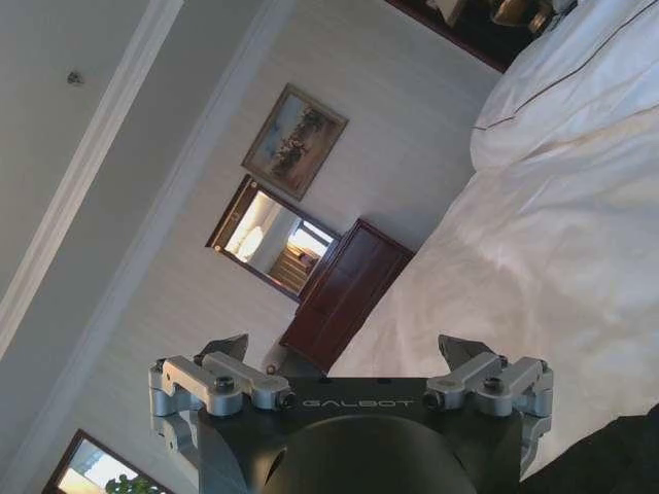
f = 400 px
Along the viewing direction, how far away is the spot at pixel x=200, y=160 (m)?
3.53
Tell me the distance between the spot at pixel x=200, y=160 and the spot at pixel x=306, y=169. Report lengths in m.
0.95
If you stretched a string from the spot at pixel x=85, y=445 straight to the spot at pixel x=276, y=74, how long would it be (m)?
3.97
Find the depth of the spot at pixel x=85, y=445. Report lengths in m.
3.96
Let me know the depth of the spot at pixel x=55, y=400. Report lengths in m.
3.76
